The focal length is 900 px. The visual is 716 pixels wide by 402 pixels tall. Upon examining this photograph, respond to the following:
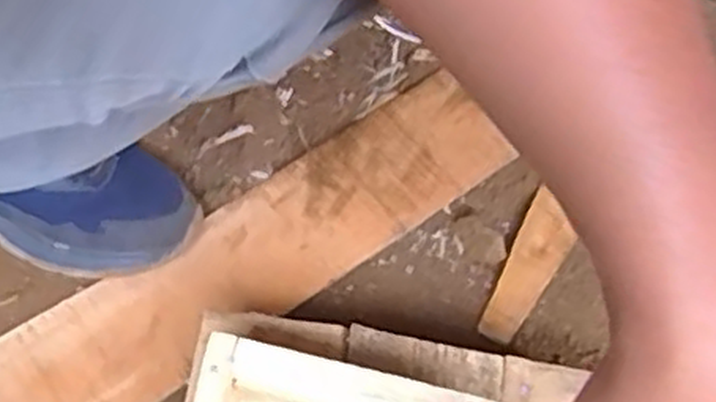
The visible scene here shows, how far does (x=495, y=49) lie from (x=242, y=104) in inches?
19.27

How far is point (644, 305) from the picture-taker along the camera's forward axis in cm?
23.3

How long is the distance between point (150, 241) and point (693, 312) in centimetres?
43.8

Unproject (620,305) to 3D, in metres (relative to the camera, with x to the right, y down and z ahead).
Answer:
(0.066, 0.027, 0.238)

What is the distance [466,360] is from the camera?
523 millimetres

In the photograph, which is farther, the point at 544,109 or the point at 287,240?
the point at 287,240

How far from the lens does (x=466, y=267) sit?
2.225 feet

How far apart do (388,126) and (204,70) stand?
42.9cm

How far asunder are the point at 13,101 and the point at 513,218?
1.568 ft

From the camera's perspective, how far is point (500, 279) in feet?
2.202

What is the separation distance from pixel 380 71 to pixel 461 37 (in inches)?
19.84

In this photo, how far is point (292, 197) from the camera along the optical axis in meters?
0.672

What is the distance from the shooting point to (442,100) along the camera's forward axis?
730 millimetres

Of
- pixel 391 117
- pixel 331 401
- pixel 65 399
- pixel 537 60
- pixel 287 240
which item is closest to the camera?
pixel 537 60

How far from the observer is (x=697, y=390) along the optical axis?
234mm

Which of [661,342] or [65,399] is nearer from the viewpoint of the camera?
[661,342]

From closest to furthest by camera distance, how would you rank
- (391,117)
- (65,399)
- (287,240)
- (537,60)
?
(537,60) → (65,399) → (287,240) → (391,117)

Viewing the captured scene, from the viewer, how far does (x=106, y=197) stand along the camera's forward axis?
60.3 cm

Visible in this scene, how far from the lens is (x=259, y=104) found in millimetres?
708

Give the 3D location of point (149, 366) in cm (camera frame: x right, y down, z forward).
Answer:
(-14.0, 11.1, 58.7)

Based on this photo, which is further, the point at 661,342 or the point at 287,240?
the point at 287,240

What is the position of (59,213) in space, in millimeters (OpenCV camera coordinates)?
(-201, 8, 585)

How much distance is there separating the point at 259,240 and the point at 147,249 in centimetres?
8.4
